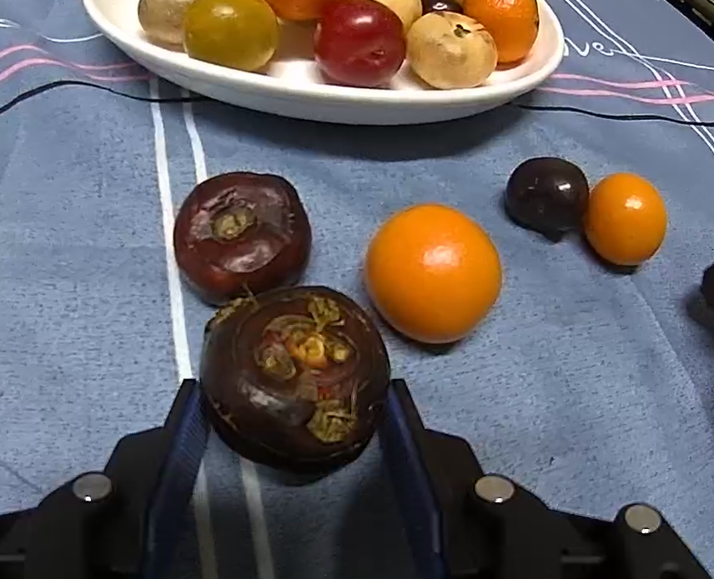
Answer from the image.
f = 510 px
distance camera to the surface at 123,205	0.16 m
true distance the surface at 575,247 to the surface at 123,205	0.17 m
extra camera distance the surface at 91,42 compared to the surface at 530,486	0.08 m
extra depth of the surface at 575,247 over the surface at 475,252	0.05 m
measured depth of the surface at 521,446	0.14 m
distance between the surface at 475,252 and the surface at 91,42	0.22 m
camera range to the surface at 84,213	0.15 m
